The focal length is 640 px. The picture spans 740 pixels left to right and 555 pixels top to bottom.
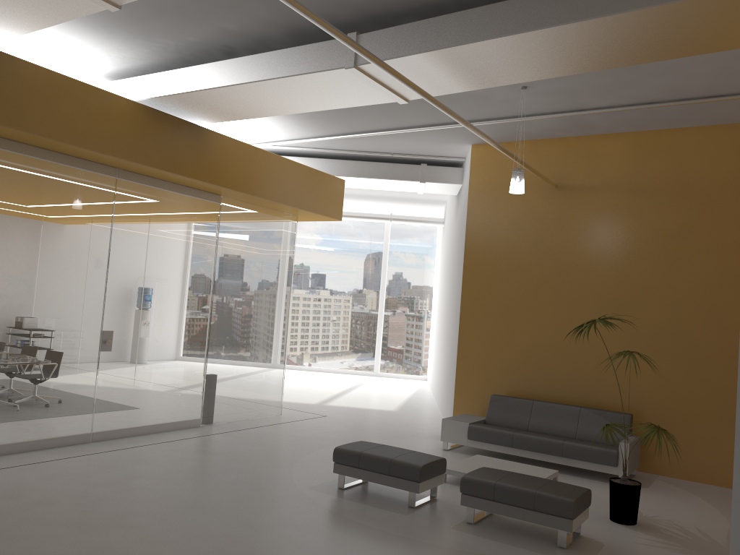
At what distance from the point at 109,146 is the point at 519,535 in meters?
5.76

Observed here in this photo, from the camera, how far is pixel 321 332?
17990mm

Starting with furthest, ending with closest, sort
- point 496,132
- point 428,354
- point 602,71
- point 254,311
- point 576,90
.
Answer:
point 428,354, point 254,311, point 496,132, point 576,90, point 602,71

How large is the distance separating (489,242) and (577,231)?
1300 millimetres

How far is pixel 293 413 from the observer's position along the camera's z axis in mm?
10678

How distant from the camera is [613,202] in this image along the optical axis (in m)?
8.75

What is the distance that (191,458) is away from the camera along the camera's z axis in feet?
23.6

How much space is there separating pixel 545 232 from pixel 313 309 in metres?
9.85

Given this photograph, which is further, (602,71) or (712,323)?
(712,323)

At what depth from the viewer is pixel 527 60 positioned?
550 centimetres

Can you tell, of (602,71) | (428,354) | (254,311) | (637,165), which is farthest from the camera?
(428,354)

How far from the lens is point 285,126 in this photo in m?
9.74

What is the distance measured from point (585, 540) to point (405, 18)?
4870 millimetres

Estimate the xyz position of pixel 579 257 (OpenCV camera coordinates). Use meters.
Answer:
(2.92, -0.28, 8.93)

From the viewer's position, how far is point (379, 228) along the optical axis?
18087 mm

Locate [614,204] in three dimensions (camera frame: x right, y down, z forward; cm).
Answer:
(334, -100, 875)

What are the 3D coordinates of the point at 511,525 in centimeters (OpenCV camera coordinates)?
(125, 220, 568)

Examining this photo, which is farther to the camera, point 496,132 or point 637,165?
point 496,132

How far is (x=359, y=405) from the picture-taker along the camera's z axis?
12148 millimetres

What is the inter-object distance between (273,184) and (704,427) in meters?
6.58

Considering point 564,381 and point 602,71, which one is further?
point 564,381

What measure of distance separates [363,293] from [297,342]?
232cm

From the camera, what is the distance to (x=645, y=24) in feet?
15.6
